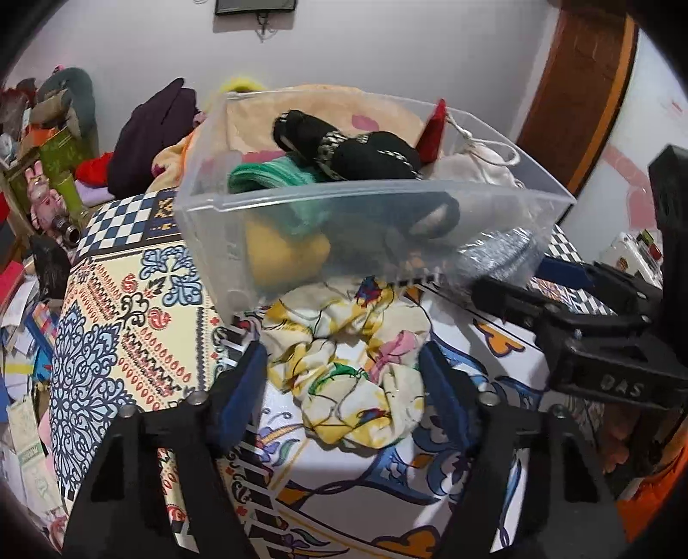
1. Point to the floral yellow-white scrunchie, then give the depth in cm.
(348,366), 11.2 centimetres
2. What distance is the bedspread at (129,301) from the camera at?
Approx. 12.6 centimetres.
